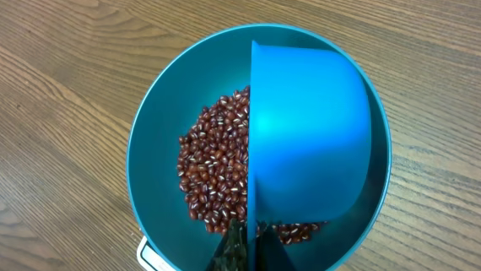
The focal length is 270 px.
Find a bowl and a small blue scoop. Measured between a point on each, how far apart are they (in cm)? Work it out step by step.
Bowl: at (208, 72), depth ~ 21.3 cm
Small blue scoop: at (309, 123), depth ~ 9.5 cm
Gap across the image ~ 7.3 cm
Depth gap = 21.3 - 9.5 = 11.8 cm
Total distance = sqrt(gap across the image**2 + depth gap**2) = sqrt(7.3**2 + 11.8**2) = 13.9 cm
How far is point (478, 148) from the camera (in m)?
0.23
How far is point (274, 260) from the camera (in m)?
0.07
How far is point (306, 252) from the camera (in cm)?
18.1
